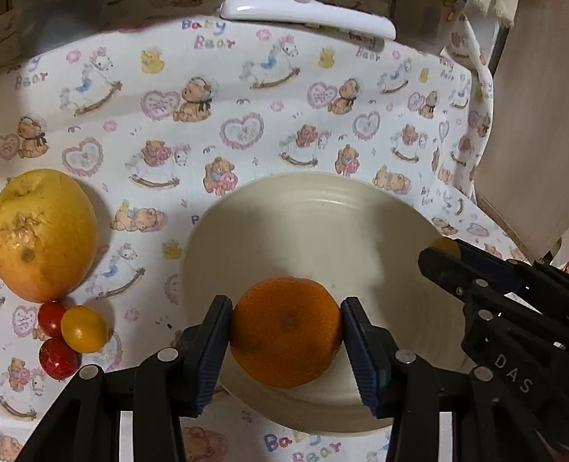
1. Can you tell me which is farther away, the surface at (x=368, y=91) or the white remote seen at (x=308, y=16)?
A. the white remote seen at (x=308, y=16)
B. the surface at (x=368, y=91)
B.
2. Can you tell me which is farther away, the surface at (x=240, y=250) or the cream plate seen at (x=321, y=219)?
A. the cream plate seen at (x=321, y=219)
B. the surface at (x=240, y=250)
A.
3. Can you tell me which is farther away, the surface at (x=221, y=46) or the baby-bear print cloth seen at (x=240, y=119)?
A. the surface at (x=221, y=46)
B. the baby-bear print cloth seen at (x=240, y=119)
B.
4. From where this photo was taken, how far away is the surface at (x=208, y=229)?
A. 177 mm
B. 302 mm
A.
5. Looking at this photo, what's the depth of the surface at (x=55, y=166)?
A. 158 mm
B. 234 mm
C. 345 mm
A.
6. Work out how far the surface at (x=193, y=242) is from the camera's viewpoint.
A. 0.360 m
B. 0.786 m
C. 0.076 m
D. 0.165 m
D.
